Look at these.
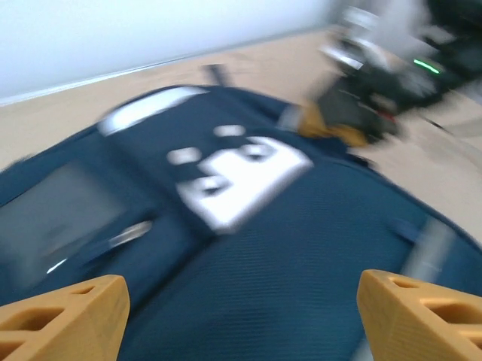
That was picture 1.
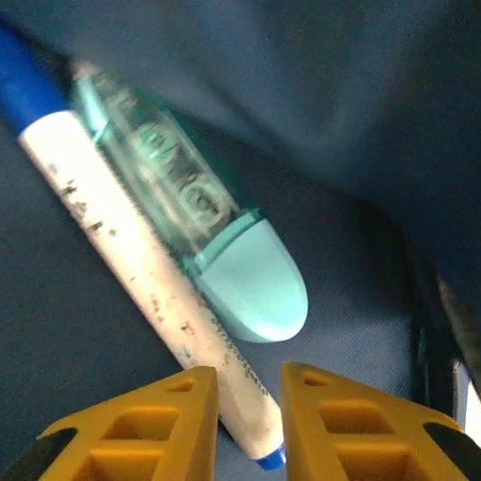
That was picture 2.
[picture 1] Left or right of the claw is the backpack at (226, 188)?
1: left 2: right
1
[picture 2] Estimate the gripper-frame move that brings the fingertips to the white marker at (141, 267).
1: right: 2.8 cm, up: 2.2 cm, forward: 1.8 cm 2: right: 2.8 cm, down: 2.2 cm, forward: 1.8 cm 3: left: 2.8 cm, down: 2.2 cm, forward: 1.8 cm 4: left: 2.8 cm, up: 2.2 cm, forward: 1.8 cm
4
